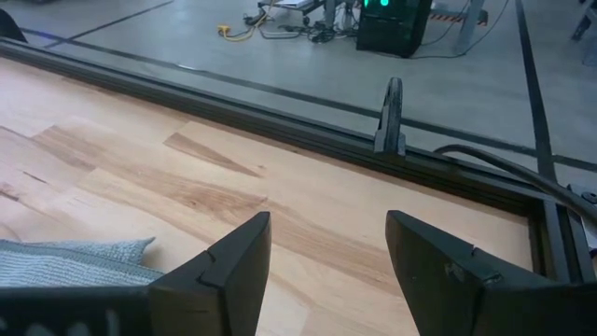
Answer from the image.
Input: how far to strafe and how far to raise or lower to aim at the short upright bracket @ column 392, row 116
Output: 2.4 in right and 0.4 in up
Input: How much approach distance remains between the fingertips and the short upright bracket @ column 392, row 116?
Output: Around 5.6 in
Input: if the hand moves 3 in straight ahead, does it still fall short of the dark metal frame rail @ column 281, row 126
Write 1 for yes and 0 for no.
Output: 1
Input: How far past the fingertips, in the pointing direction, is the grey folded cloth @ column 70, row 261?
Output: Around 1.8 in
Input: How far do I shift left or right to line up with the grey folded cloth @ column 70, row 261?
Output: 5.5 in left
Input: What side-to-side motion aligns the claw with the dark metal frame rail @ column 281, row 126?
Output: 1.1 in left
